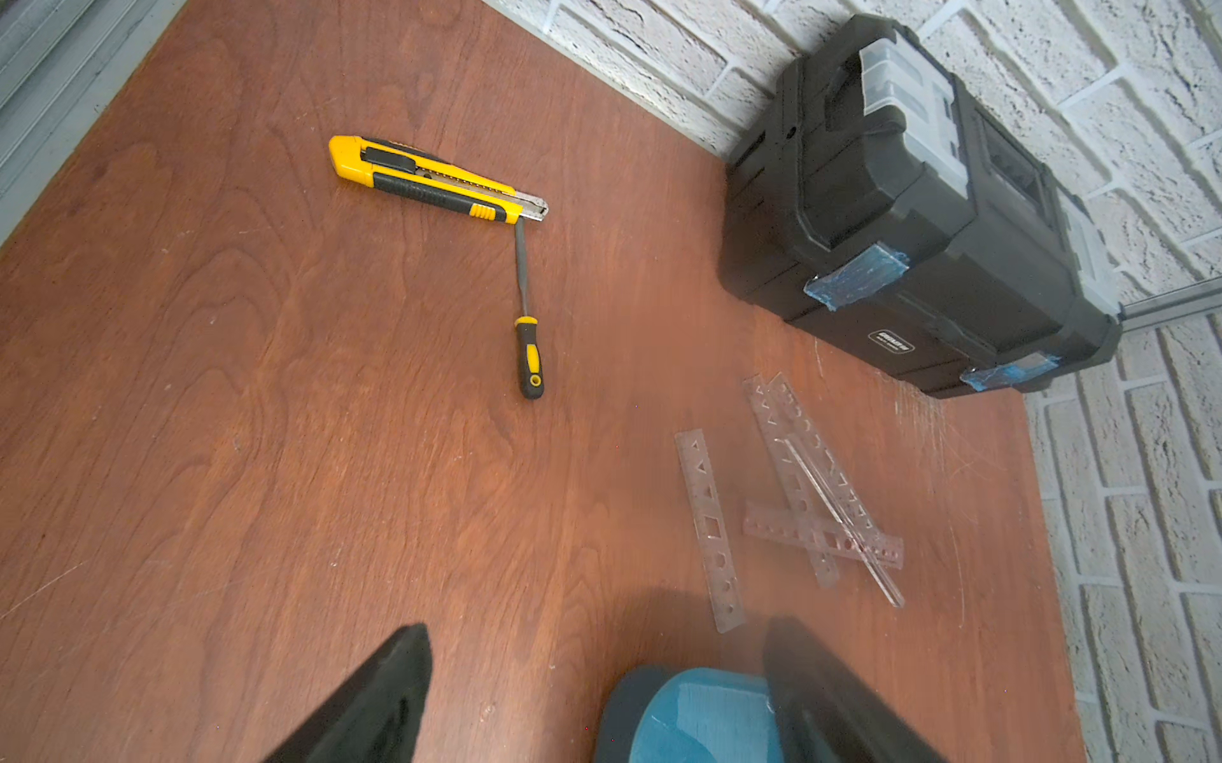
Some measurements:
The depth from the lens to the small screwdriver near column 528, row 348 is 32.9 centimetres.
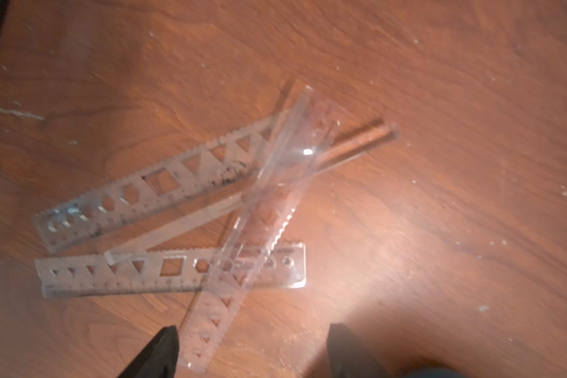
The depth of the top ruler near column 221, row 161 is 16.0 centimetres.
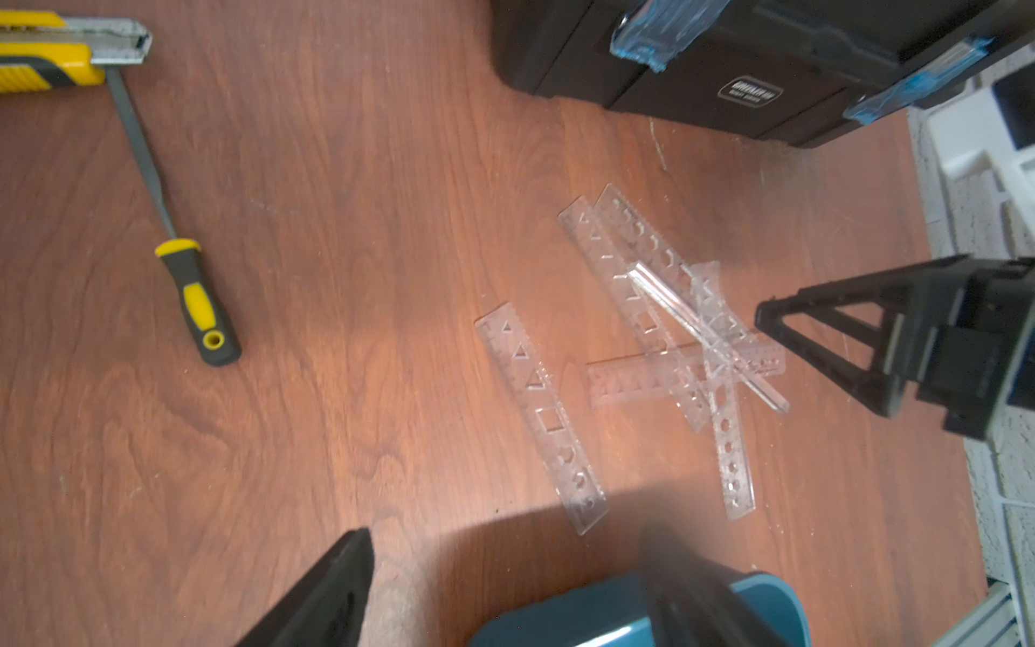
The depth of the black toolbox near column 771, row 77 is 27.8 centimetres.
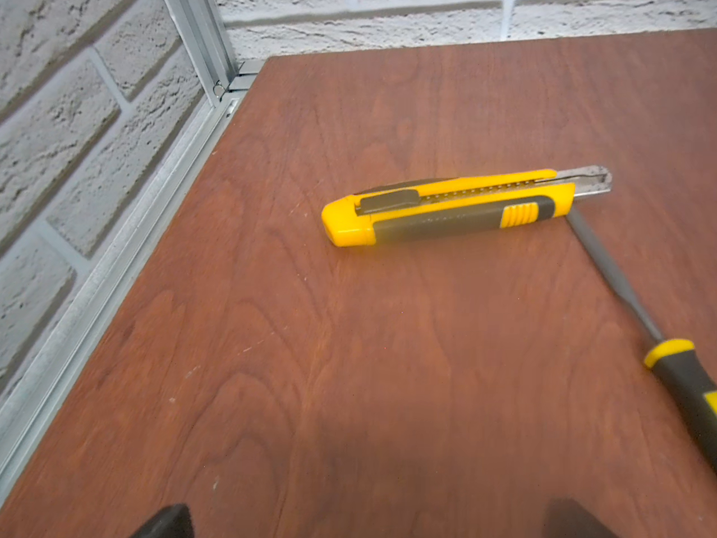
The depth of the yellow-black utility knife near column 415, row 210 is 20.9 centimetres.
